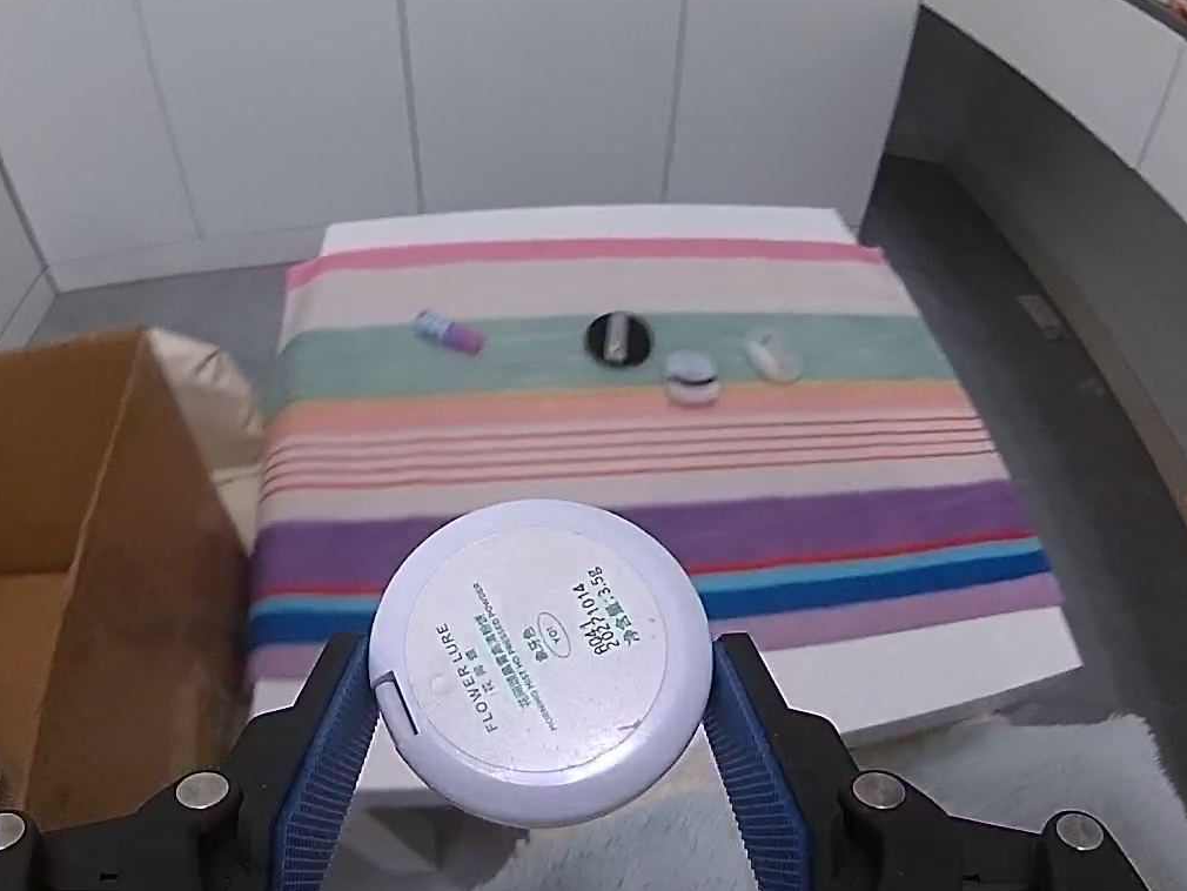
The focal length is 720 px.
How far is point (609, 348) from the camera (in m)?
0.546
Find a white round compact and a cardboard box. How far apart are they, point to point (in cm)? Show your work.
White round compact: pixel (542, 641), depth ≈ 11.2 cm
Cardboard box: pixel (0, 551), depth ≈ 44.0 cm
Gap in the image plane ≈ 41.2 cm
Depth gap = 44.0 - 11.2 = 32.8 cm
Straight-line distance = √(gap in the image plane² + depth gap²) = √(41.2² + 32.8²) = 52.7 cm
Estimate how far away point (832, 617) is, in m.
0.417
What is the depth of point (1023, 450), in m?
1.085
